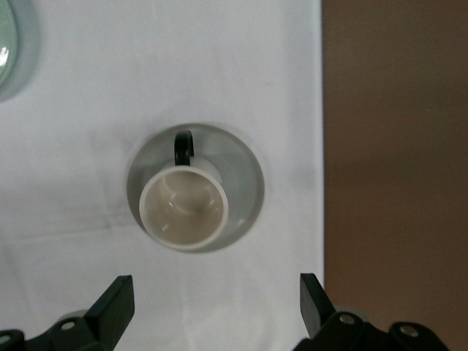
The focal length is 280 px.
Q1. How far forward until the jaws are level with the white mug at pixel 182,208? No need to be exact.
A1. 22 centimetres

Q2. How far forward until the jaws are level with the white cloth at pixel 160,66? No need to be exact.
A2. 20 centimetres

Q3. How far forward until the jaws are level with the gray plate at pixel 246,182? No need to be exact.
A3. 22 centimetres

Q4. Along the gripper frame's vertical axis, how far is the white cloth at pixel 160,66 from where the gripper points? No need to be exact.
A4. 17 centimetres up

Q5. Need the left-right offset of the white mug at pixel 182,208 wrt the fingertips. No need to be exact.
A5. 6 centimetres left

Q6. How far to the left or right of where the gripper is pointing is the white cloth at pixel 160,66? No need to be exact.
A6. 8 centimetres left

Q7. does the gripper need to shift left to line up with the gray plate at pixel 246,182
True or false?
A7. false

